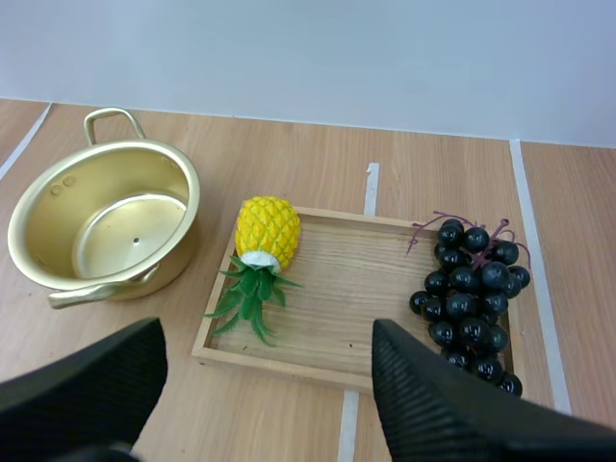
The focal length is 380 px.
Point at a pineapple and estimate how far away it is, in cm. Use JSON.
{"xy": [268, 221], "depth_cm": 32.0}
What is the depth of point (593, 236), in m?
0.372
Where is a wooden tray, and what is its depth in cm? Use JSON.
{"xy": [358, 276], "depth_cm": 35.2}
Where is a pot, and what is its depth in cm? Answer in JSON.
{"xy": [103, 225], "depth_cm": 39.7}
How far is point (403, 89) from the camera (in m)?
0.415
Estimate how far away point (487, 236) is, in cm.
31.3
